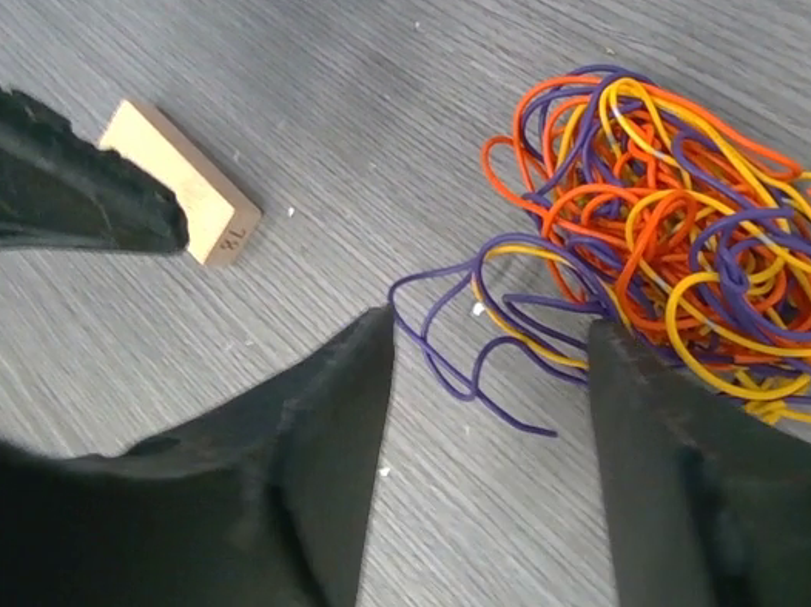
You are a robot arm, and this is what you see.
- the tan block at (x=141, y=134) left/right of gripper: left
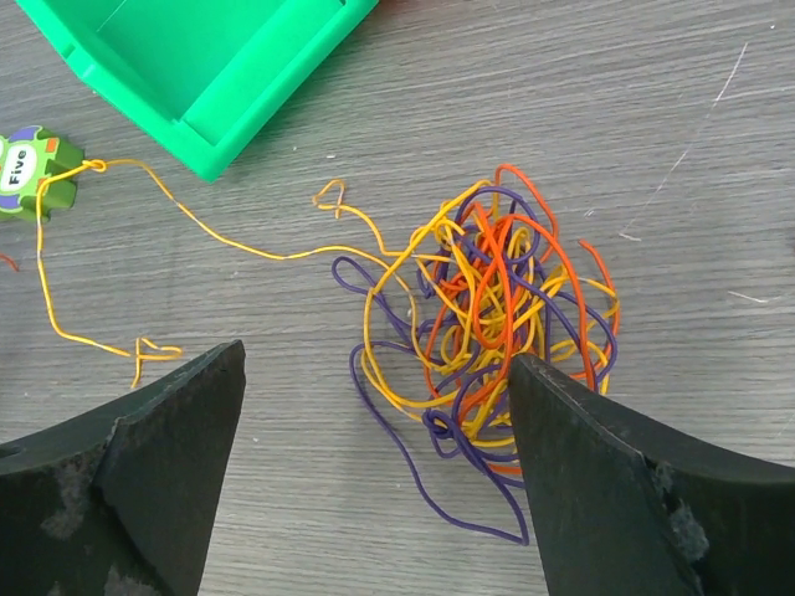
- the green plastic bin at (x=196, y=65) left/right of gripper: left
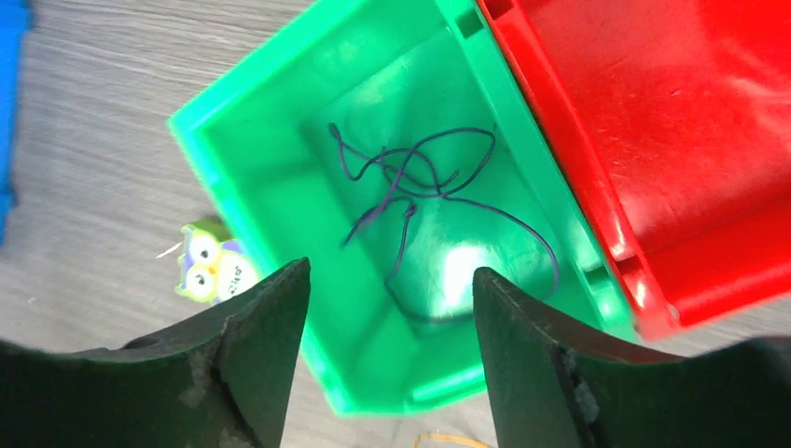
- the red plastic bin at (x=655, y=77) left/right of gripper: right
